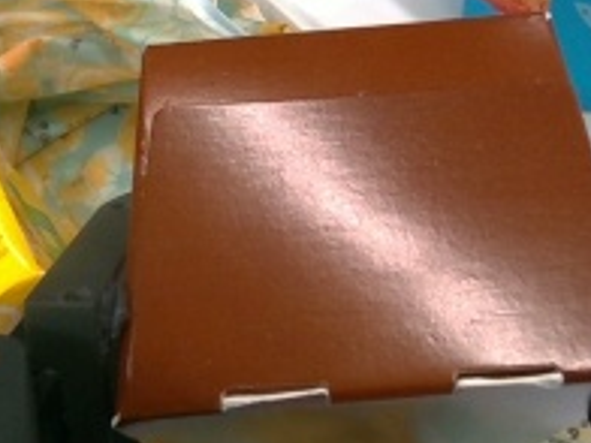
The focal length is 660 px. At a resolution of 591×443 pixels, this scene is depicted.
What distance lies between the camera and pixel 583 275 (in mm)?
71

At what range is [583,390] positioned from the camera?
0.229 ft

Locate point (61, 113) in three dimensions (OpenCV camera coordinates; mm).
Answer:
(-111, -52, 315)

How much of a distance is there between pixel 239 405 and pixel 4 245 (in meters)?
0.12

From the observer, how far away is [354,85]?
85mm

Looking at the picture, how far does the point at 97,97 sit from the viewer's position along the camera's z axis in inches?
12.20

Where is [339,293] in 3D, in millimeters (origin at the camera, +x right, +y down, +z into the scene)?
(5, 8, 72)

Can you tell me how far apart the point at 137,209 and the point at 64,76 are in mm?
225

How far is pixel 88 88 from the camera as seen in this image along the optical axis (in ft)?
0.96

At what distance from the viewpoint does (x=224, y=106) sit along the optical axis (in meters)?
0.09

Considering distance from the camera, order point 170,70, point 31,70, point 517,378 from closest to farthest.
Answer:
point 517,378
point 170,70
point 31,70

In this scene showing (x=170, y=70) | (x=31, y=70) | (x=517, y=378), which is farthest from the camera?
(x=31, y=70)

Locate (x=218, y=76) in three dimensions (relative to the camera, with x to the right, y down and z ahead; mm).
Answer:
(-10, -19, 88)

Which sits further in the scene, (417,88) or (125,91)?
(125,91)

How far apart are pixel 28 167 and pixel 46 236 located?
0.347 feet

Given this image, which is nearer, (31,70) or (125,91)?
(31,70)

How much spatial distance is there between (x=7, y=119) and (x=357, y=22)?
0.573 feet

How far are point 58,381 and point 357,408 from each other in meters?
0.03

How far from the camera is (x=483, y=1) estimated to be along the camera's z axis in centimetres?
29.9

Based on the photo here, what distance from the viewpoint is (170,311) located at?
7.3 centimetres

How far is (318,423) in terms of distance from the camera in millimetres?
76

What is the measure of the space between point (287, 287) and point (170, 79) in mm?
34

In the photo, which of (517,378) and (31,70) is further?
(31,70)
